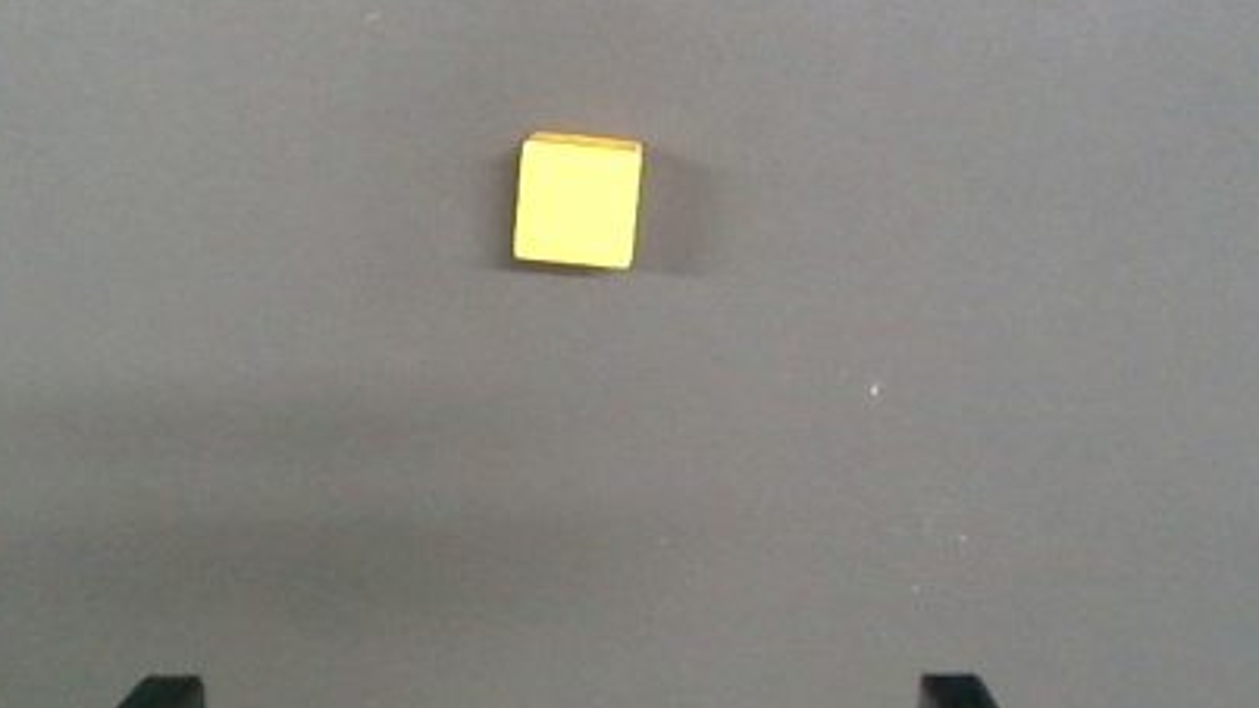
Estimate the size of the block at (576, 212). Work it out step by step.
Physical span ≈ 5.5 cm
Edges: (572, 266), (584, 135)
Span in the image = √((584 - 572)² + (266 - 135)²) = 132 px
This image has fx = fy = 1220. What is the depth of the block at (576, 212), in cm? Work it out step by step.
Distance from the camera = focal length × physical span / span in the image = 1220 × 5.5 / 132 = 50.8 cm
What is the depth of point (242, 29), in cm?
54.6
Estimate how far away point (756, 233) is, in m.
0.561
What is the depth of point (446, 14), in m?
0.543
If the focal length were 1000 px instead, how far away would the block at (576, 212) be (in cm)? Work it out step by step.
Distance from the camera = focal length × physical span / span in the image = 1000 × 5.5 / 132 = 41.7 cm
